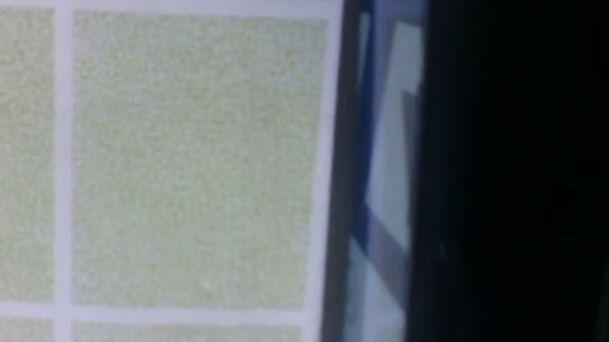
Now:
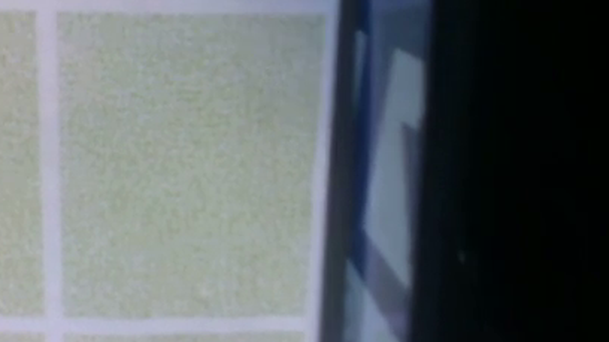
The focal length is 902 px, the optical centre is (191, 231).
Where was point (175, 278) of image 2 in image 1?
[180, 269]
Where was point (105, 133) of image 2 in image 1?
[116, 127]
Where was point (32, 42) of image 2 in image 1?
[49, 38]
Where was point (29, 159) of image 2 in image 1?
[43, 149]
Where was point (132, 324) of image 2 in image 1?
[137, 313]
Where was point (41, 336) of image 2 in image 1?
[50, 322]
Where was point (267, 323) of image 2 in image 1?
[268, 316]
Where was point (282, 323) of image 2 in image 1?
[283, 316]
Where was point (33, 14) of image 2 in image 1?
[51, 11]
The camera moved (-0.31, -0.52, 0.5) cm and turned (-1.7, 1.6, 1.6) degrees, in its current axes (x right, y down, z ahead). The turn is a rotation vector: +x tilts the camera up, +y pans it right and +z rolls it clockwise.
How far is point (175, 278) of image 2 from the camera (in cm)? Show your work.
Same point in image 1: (180, 269)
Lens distortion: small
With the camera's turn undone = (180, 269) rotated by (1.7, -1.6, -1.6) degrees = (156, 243)
Disparity in y = 243 − 278 = -35 px
Pixels from centre = 243 − 231 = 12 px
Depth = (focal length × move down − pixels from centre × move ahead) / disparity = (902 × (-0.52) − 12 × 0.5) / (-35) = (-469.04 − 6) / (-35) = -475.04 / (-35) = 13.6 cm
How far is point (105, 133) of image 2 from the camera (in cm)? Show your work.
Same point in image 1: (116, 127)
Lens distortion: small
With the camera's turn undone = (116, 127) rotated by (1.7, -1.6, -1.6) degrees = (87, 102)
Disparity in y = 102 − 133 = -31 px
Pixels from centre = 102 − 231 = -129 px
Depth = (focal length × move down − pixels from centre × move ahead) / disparity = (902 × (-0.52) − (-129) × 0.5) / (-31) = (-469.04 − (-64.5)) / (-31) = -404.54 / (-31) = 13.0 cm
